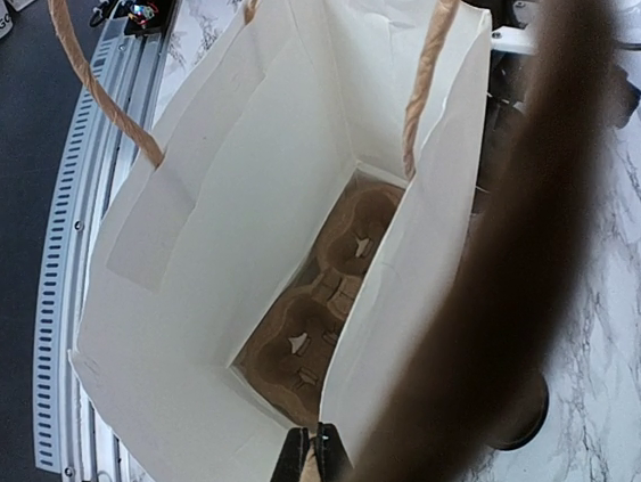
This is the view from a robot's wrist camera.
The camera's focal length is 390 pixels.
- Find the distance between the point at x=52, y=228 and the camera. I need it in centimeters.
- 38.8 centimeters
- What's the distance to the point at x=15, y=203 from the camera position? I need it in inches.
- 15.7 inches
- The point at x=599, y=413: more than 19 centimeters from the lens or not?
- Yes
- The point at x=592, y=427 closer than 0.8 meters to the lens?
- Yes
